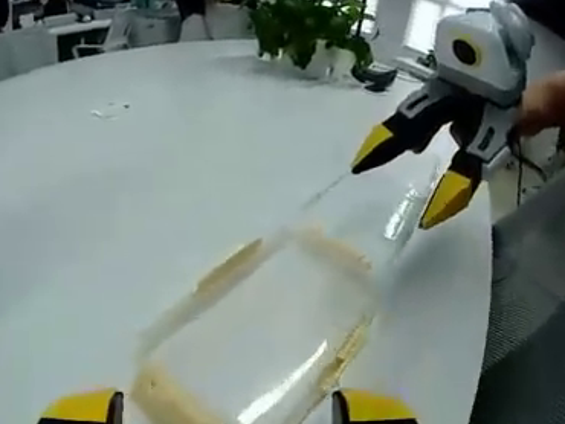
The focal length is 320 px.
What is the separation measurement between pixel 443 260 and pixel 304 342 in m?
0.199

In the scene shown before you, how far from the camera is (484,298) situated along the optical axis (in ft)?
0.922

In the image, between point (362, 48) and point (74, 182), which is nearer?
point (74, 182)

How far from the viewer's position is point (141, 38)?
7.901 ft

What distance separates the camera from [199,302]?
212 millimetres

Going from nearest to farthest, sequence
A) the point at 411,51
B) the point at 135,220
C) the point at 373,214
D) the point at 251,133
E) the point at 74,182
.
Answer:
the point at 135,220 → the point at 74,182 → the point at 373,214 → the point at 251,133 → the point at 411,51

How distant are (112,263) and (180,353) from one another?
0.095 metres

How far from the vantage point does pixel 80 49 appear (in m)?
2.345

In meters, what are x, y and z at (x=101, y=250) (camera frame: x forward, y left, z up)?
(0.229, 0.144, -0.029)

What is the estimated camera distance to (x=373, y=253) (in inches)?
11.71

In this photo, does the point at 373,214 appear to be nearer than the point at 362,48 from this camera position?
Yes

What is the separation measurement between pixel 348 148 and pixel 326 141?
0.124ft

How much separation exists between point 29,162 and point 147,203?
19.5cm

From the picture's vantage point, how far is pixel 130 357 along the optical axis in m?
0.166

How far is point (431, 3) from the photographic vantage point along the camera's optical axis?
171.84 inches

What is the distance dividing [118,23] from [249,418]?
305.5 centimetres

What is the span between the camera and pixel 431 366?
0.205 m

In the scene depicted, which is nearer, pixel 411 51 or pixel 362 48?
pixel 362 48

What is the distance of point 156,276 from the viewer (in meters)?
0.222

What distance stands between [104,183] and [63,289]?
14.3 centimetres

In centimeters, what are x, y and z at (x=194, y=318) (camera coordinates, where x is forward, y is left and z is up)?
(20.2, 5.8, -7.0)

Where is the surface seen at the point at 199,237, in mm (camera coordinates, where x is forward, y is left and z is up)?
(267, 70, -21)

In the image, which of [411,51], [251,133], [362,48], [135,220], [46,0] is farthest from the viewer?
[411,51]
